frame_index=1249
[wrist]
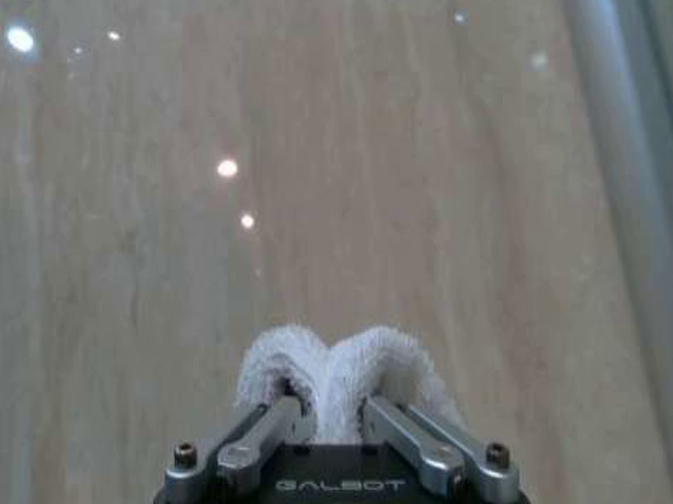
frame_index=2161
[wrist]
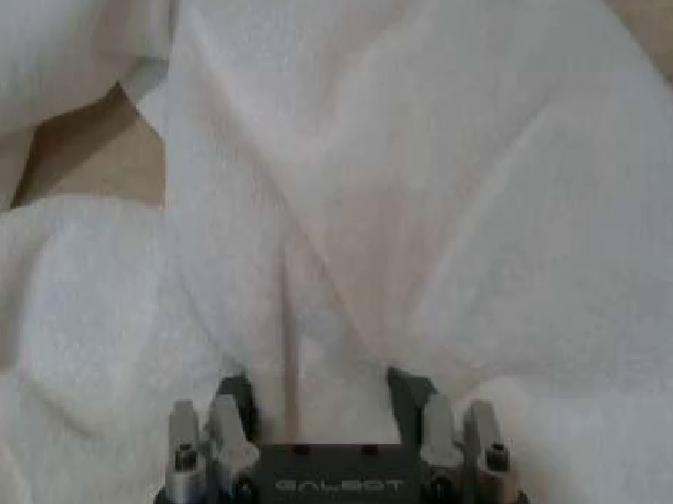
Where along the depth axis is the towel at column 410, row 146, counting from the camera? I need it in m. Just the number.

0.248

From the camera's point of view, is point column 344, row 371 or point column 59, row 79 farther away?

point column 59, row 79

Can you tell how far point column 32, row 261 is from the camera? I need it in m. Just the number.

0.242

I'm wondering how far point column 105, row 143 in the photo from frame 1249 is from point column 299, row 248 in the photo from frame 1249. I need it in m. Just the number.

0.153

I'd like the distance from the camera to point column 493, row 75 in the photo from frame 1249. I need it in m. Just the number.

0.352

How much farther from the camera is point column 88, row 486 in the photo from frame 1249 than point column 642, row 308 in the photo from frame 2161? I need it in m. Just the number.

0.092

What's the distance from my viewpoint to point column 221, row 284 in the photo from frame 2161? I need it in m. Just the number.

0.217

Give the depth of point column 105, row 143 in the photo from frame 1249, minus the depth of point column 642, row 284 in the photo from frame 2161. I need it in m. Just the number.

0.124

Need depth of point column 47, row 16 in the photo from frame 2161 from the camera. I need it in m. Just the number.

0.271

